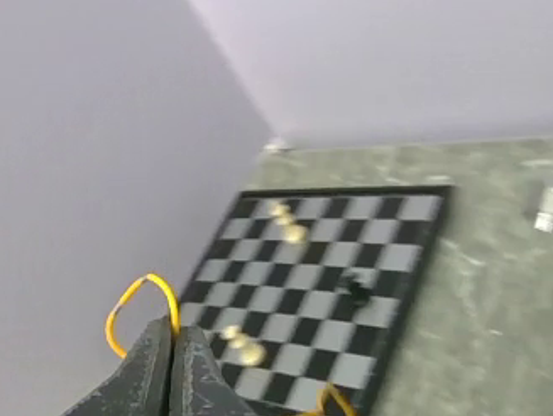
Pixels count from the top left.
**distance from camera to pixel (333,125)?**
About 98 cm.

**distance from camera to pixel (252,261)?**
About 84 cm.

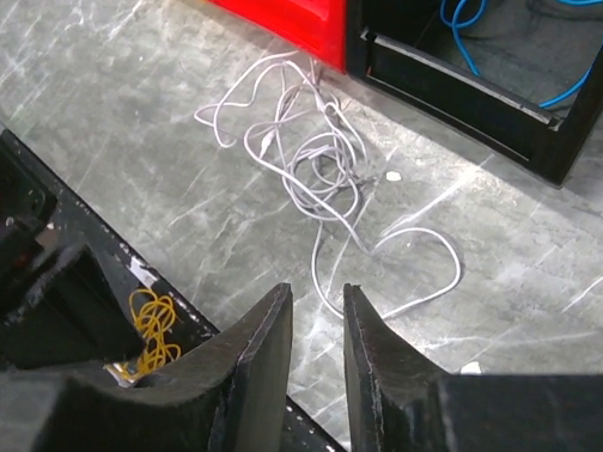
**distance from camera to pixel (424,341)?**
About 23 cm.

**distance from camera to pixel (7,238)?**
About 21 cm.

